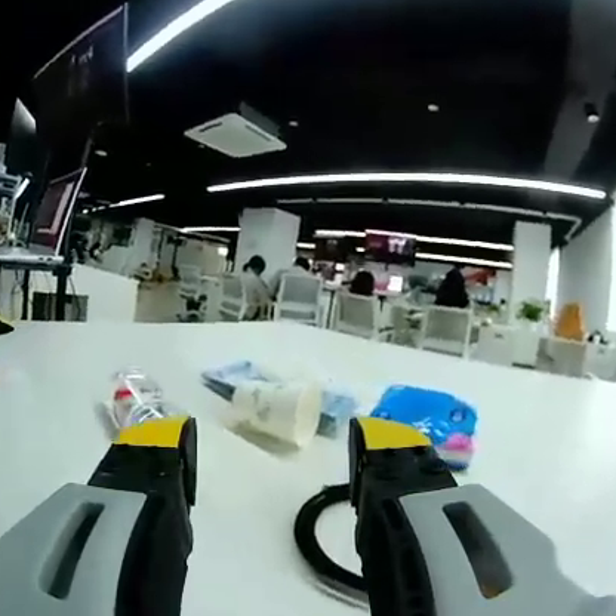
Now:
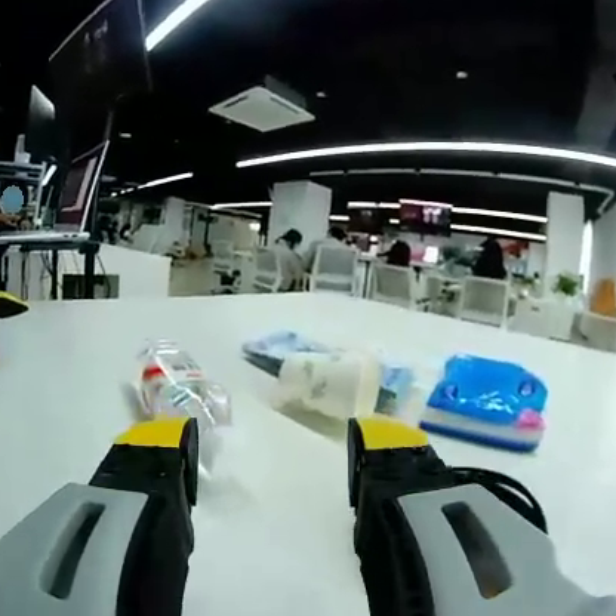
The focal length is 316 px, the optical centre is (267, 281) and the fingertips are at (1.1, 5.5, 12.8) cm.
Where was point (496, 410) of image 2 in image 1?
[427, 434]
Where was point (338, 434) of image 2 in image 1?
[282, 452]
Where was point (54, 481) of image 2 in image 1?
[42, 485]
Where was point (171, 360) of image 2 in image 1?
[138, 384]
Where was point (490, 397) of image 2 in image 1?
[423, 422]
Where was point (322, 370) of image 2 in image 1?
[266, 397]
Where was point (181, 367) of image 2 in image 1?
[147, 390]
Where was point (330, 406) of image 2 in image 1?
[275, 428]
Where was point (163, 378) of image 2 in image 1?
[132, 399]
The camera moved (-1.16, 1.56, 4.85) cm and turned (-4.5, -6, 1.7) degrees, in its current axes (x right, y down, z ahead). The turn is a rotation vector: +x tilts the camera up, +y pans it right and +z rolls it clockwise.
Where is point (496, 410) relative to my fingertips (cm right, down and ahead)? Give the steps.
In image 1: (427, 434)
Lens distortion: too large to triangulate
Depth ≈ 21.8 cm
Right of the camera ≈ 21.3 cm
Down from the camera ≈ 12.0 cm
Offset = (right, down, depth) - fingertips = (21.3, 12.0, 21.8) - (1.1, 5.5, 12.8) = (20.2, 6.5, 9.0) cm
Would closing now pinch that exact spot? no
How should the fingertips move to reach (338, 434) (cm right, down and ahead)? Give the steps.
In image 1: (282, 452)
Lens distortion: too large to triangulate
Depth ≈ 26.1 cm
Right of the camera ≈ 6.5 cm
Down from the camera ≈ 14.1 cm
Offset = (right, down, depth) - fingertips = (6.5, 14.1, 26.1) - (1.1, 5.5, 12.8) = (5.4, 8.6, 13.3) cm
Would closing now pinch that exact spot? no
